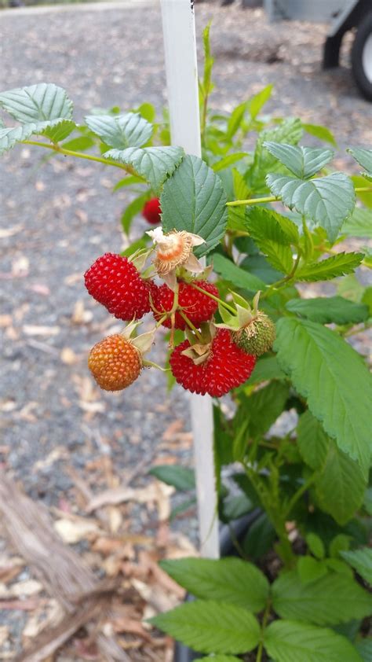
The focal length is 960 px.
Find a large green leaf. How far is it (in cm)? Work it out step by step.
Location: (211, 627)
Edge pixels: (151, 619), (259, 634)
Apparent size = sqrt((259 - 151)^2 + (634 - 619)^2) = 109 px
True size ≈ 4.4 cm
Depth = focal length * true size / apparent size = 960 * 4.4 / 109 = 38.8 cm
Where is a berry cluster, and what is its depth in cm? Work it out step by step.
Location: (173, 310)
Edge pixels: (88, 270), (254, 364)
Apparent size = sqrt((254 - 88)^2 + (364 - 270)^2) = 191 px
True size ≈ 5.5 cm
Depth = focal length * true size / apparent size = 960 * 5.5 / 191 = 27.6 cm
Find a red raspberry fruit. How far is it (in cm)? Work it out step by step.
Location: (213, 368)
Edge pixels: (173, 373), (255, 361)
Apparent size = sqrt((255 - 173)^2 + (373 - 361)^2) = 83 px
True size ≈ 2.4 cm
Depth = focal length * true size / apparent size = 960 * 2.4 / 83 = 27.8 cm
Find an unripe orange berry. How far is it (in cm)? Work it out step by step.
Location: (114, 362)
Edge pixels: (113, 335), (116, 390)
Apparent size = sqrt((116 - 113)^2 + (390 - 335)^2) = 55 px
True size ≈ 1.6 cm
Depth = focal length * true size / apparent size = 960 * 1.6 / 55 = 27.9 cm
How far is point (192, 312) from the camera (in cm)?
27.5
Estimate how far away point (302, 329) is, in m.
0.303
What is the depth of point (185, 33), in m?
0.304
